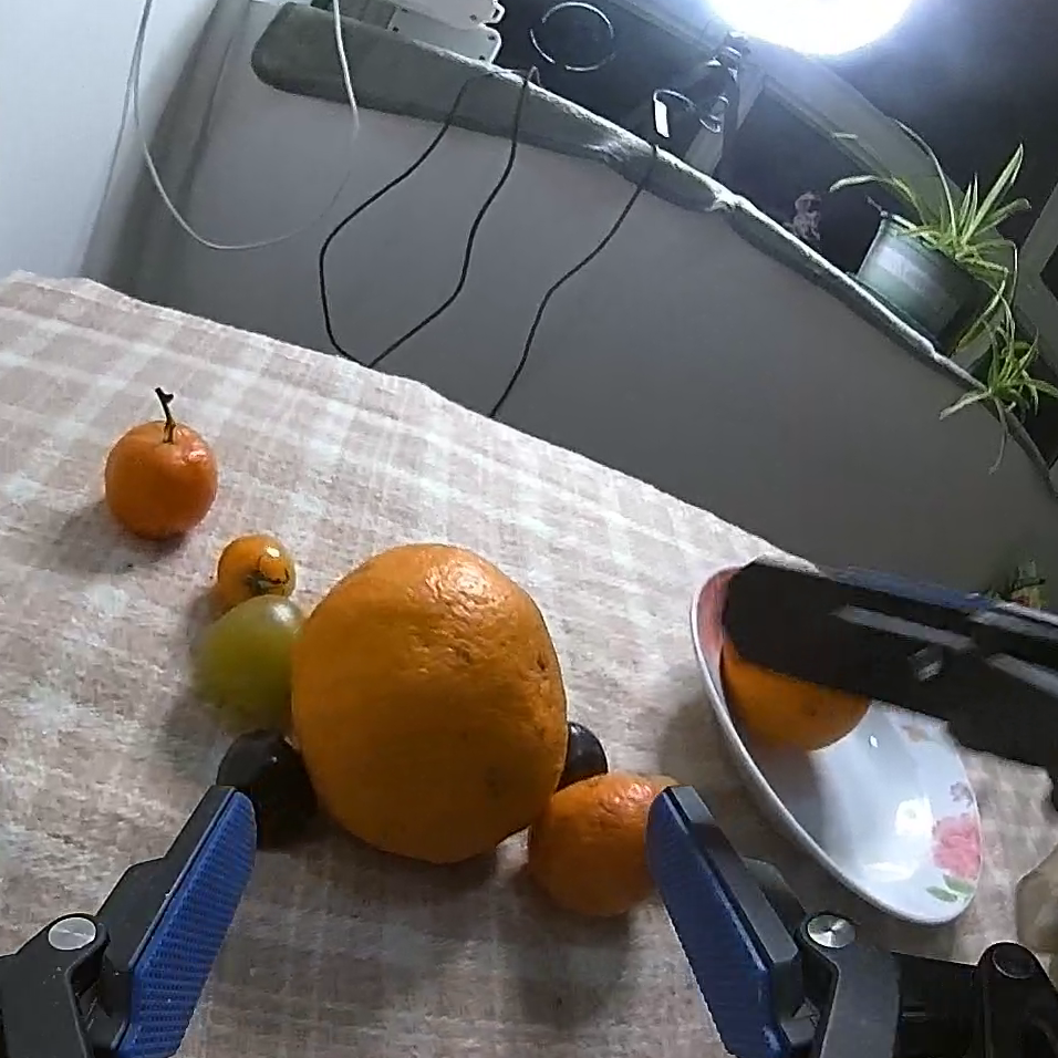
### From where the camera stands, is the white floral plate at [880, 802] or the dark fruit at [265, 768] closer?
The dark fruit.

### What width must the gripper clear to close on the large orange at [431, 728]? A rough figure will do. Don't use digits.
Six centimetres.

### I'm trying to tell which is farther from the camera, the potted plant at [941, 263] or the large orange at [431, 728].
The potted plant.

